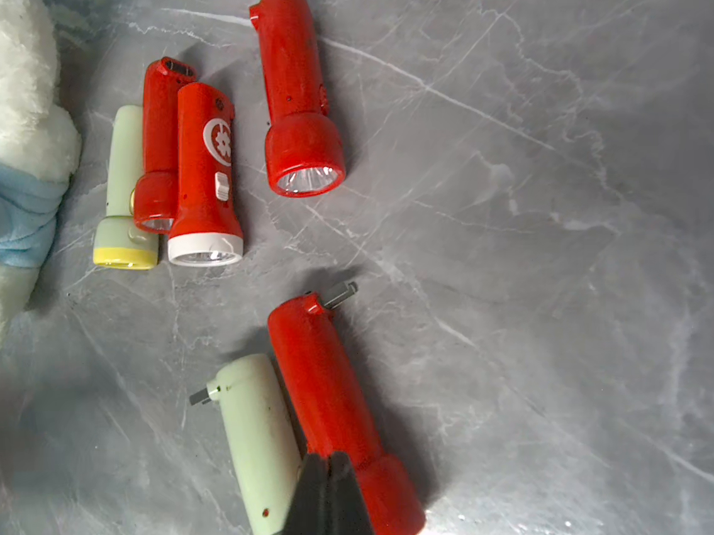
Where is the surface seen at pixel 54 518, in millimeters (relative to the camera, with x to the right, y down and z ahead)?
(-276, 212, 374)

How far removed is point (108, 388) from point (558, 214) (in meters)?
0.360

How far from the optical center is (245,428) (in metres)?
0.244

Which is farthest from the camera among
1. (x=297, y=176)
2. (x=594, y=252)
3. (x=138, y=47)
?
(x=138, y=47)

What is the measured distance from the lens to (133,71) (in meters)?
0.366

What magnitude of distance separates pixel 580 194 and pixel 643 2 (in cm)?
8.3

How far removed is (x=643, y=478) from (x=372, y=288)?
13.8 centimetres

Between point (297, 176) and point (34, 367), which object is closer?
point (297, 176)

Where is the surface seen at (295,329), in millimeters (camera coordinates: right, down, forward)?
(-34, 31, 231)

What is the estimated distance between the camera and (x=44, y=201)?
0.359 metres

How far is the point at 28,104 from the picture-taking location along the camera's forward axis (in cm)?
31.3

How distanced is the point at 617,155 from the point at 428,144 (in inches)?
3.38

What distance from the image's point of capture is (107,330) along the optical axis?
0.358 meters

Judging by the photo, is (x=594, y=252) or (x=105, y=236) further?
(x=105, y=236)

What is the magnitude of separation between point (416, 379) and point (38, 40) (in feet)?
1.178

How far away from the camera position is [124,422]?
339 mm

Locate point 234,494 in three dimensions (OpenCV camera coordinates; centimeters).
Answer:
(-8.1, 13.9, 28.3)

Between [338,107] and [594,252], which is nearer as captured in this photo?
[594,252]

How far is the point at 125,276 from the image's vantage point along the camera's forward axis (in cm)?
35.0

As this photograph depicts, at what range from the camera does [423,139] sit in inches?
9.30

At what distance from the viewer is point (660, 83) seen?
0.624 feet

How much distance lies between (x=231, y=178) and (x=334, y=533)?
264mm

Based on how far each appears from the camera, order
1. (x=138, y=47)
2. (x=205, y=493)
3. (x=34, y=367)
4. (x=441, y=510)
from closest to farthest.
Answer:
1. (x=441, y=510)
2. (x=205, y=493)
3. (x=138, y=47)
4. (x=34, y=367)
